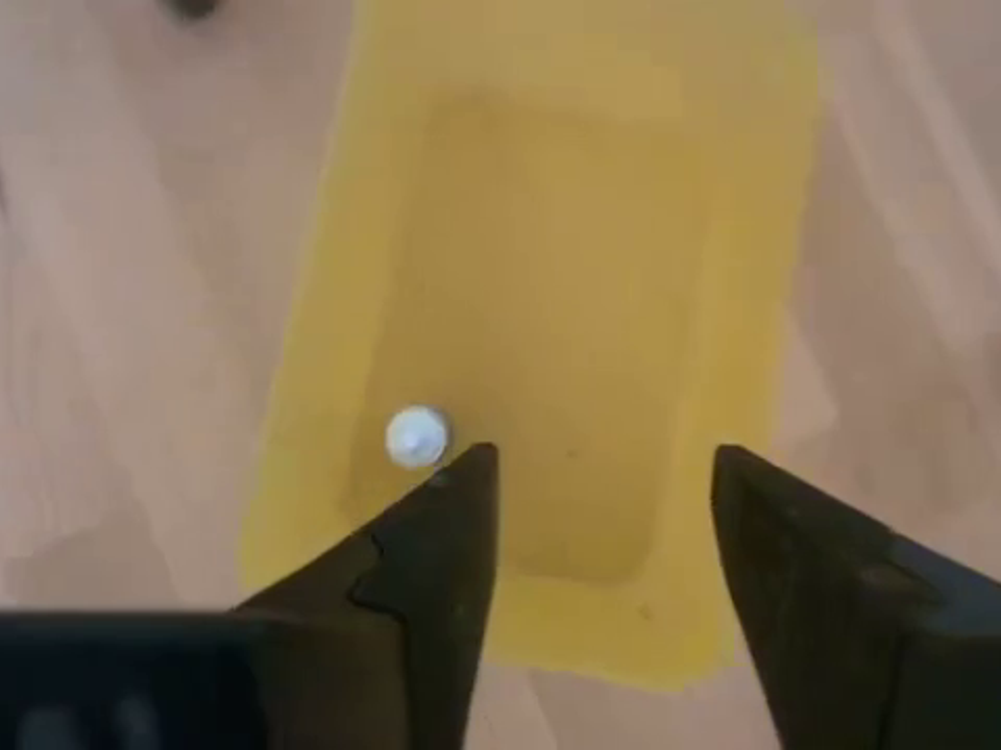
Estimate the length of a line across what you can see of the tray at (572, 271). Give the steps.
Physical size ~ 16.9 cm
Opposite edges: (302, 276), (778, 353)
Size in pixels = sqrt((778 - 302)**2 + (353 - 276)**2) = 482 px
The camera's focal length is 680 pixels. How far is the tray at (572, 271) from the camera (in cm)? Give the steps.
Depth = focal length * physical size / size in pixels = 680 * 16.9 / 482 = 23.8 cm
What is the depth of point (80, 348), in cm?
22.3
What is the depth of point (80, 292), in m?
0.225
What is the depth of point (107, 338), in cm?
22.4
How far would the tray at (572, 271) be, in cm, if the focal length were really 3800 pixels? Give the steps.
Depth = focal length * physical size / size in pixels = 3800 * 16.9 / 482 = 133.2 cm
